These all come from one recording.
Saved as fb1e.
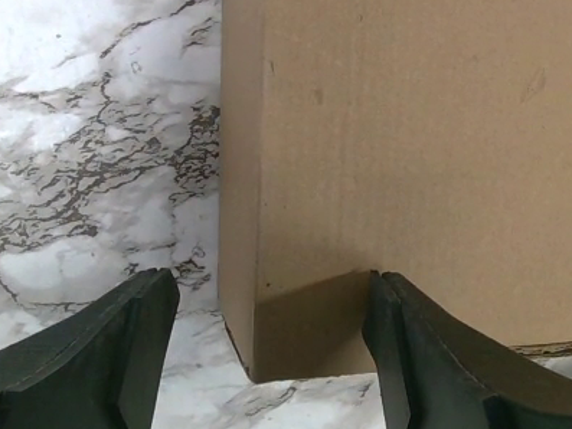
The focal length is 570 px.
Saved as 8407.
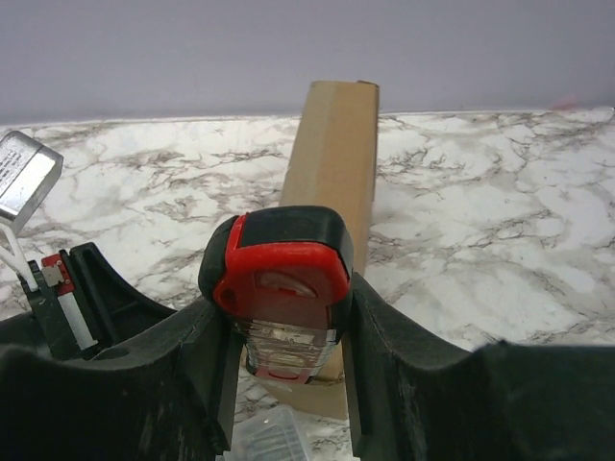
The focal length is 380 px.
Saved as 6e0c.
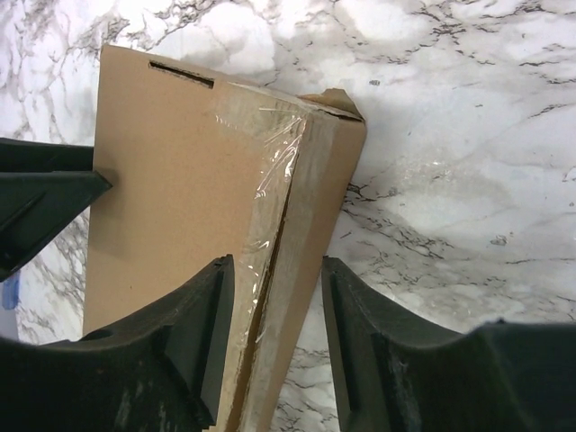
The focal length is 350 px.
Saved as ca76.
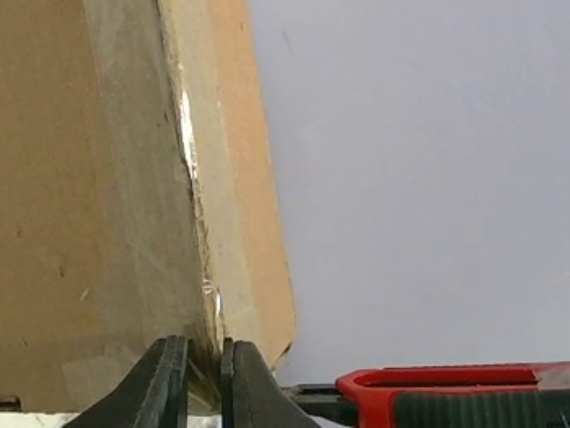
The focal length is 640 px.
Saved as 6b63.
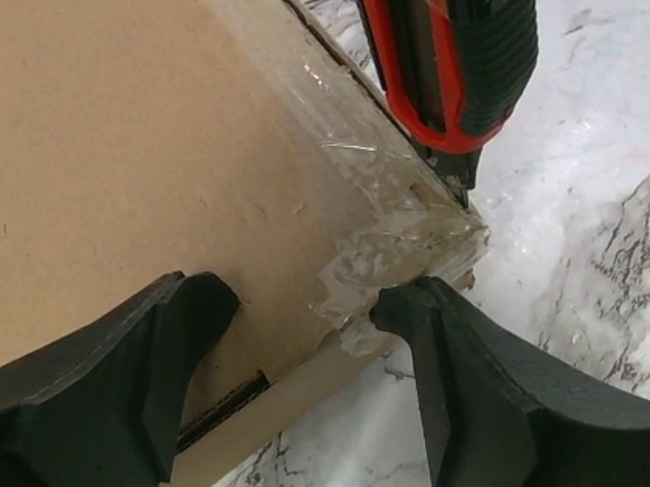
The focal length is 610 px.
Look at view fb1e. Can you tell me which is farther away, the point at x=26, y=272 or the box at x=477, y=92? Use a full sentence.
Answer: From the camera's viewpoint, the farther of the point at x=26, y=272 and the box at x=477, y=92 is the point at x=26, y=272.
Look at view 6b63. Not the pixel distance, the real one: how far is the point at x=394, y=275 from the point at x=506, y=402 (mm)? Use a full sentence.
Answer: Between the point at x=394, y=275 and the point at x=506, y=402, the distance is 73mm.
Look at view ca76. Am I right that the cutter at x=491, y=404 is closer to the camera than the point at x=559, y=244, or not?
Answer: yes
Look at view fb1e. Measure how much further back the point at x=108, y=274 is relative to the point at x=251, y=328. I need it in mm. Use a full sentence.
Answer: The offset in depth of the point at x=108, y=274 relative to the point at x=251, y=328 is 49mm.
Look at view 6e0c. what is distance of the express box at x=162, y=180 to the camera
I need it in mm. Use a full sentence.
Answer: Measured from the camera, the express box at x=162, y=180 is 215mm away.
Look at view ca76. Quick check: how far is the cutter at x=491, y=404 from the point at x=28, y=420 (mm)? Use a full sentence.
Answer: The distance from the cutter at x=491, y=404 to the point at x=28, y=420 is 292mm.
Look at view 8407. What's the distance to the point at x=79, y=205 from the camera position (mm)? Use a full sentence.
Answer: Measured from the camera, the point at x=79, y=205 is 510mm away.
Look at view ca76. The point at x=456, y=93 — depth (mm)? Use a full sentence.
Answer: The distance between the lens and the point at x=456, y=93 is 666mm.
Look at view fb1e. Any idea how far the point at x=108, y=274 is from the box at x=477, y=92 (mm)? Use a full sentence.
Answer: A string stretched from the point at x=108, y=274 to the box at x=477, y=92 would measure 132mm.
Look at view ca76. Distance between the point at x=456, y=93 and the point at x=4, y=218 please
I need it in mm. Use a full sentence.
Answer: The distance separating the point at x=456, y=93 and the point at x=4, y=218 is roughly 569mm.
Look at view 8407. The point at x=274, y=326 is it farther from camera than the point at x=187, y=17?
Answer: no
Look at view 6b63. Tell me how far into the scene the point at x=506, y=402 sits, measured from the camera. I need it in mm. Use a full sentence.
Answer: The distance between the lens and the point at x=506, y=402 is 76mm.
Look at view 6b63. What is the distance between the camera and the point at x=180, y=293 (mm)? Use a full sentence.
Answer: The point at x=180, y=293 is at a depth of 136mm.
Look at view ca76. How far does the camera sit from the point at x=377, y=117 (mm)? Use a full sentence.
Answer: The distance between the lens and the point at x=377, y=117 is 688mm.
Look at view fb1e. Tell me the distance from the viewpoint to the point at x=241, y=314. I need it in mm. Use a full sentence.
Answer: From the lens, the point at x=241, y=314 is about 160mm away.
